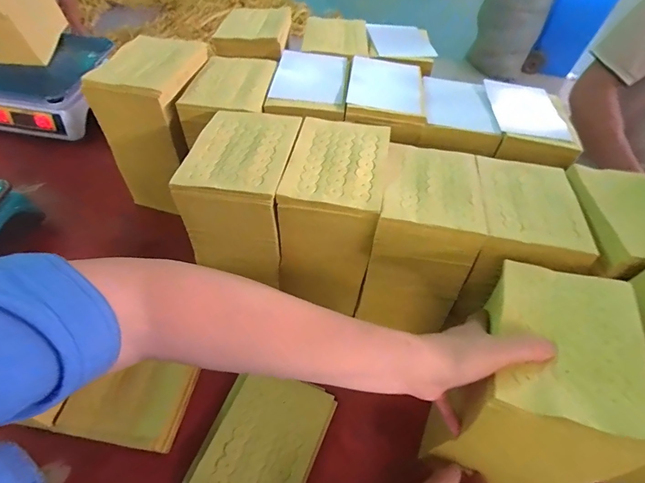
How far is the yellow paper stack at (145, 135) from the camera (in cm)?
60.2
